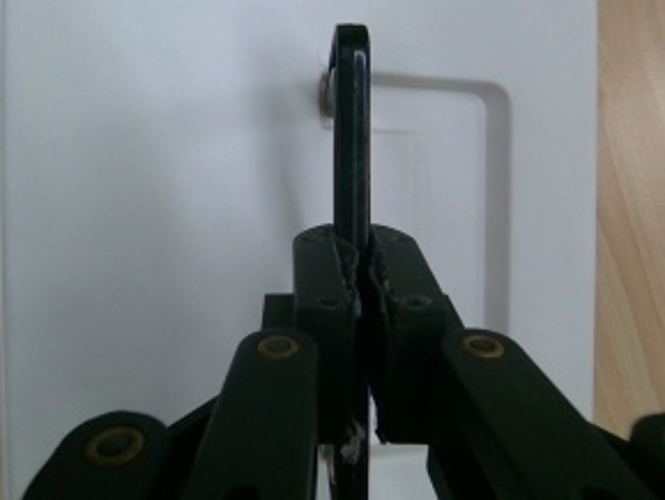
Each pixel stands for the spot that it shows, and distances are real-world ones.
The Euclidean distance from the spot at pixel (636, 146) to the spot at pixel (640, 351) measures 9.7 cm.
Of the spot at pixel (222, 153) and the spot at pixel (661, 178), the camera is farther from the spot at pixel (661, 178).
Relative to the camera, the spot at pixel (242, 224) sits at a depth of 20.1 cm.
The distance from the spot at pixel (410, 42) to the spot at pixel (661, 178) is 13.8 cm.
